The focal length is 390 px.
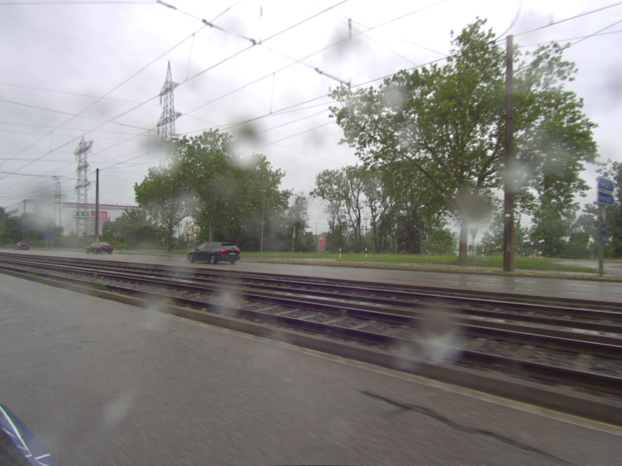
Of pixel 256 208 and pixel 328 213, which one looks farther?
pixel 328 213

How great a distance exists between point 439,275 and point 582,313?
11.8 metres

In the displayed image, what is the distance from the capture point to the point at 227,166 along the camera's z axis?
1613 inches

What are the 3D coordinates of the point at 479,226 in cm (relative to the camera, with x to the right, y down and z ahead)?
(1316, -49, 3003)

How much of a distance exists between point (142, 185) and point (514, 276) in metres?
40.3

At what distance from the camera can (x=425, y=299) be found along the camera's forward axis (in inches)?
391

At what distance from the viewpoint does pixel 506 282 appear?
1554 cm

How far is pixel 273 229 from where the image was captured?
213 ft

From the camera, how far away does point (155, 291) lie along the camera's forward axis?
1252 centimetres

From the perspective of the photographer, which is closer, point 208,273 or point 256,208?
point 208,273

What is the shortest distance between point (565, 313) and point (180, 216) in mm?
50572

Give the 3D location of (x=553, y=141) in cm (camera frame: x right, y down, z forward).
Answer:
(1294, -476, 2046)

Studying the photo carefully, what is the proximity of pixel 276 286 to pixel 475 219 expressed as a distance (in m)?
20.6

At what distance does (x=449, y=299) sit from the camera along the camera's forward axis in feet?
33.3

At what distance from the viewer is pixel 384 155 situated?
24.6m

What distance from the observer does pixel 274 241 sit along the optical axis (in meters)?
77.0

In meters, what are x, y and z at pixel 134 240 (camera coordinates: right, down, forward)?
(-32.23, 1.28, 71.53)

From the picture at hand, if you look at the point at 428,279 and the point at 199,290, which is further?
the point at 428,279

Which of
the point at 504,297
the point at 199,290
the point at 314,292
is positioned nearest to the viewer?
the point at 504,297

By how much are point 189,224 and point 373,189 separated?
27.5 metres

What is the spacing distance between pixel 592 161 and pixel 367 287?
15.5 m

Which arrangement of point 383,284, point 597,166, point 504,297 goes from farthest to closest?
point 597,166, point 383,284, point 504,297

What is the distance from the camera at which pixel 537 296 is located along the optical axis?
1040 cm
